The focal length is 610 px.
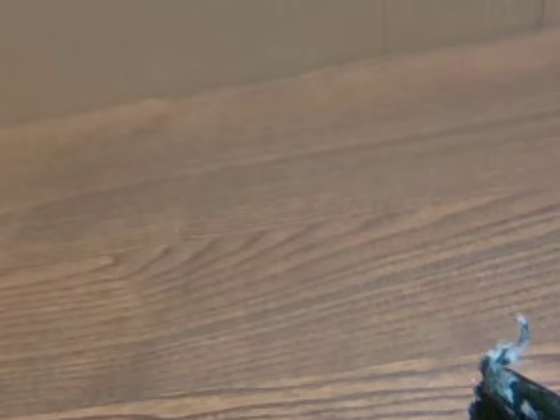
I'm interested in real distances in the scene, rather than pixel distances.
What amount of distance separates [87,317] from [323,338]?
13.7 centimetres

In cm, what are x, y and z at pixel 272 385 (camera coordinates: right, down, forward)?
(-0.5, 8.4, 30.2)

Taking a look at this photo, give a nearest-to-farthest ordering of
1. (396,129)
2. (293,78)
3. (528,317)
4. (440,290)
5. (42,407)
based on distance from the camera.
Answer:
(42,407), (528,317), (440,290), (396,129), (293,78)

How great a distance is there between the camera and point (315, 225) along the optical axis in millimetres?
402

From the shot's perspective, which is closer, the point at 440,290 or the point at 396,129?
the point at 440,290

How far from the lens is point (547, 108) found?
49.0 cm

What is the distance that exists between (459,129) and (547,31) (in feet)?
0.658

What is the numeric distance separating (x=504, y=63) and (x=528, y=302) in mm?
300

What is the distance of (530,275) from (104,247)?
0.256 meters

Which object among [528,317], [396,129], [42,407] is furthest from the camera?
[396,129]

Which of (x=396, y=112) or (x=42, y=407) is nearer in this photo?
(x=42, y=407)

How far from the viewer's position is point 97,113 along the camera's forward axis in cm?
59.2

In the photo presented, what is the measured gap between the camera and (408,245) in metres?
0.377

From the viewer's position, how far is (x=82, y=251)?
40.6cm

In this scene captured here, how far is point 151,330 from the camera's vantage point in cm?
33.9

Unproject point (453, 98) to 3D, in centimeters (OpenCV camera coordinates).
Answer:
(13.7, -9.1, 52.1)

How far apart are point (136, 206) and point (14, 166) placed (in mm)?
157

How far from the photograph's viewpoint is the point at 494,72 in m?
0.549

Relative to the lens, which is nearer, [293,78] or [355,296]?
[355,296]

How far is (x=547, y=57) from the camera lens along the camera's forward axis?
0.560 m

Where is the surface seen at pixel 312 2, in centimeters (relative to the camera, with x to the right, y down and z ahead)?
(2.9, -19.6, 58.2)

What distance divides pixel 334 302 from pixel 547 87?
288 millimetres

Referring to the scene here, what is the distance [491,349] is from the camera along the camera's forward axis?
1.016 ft
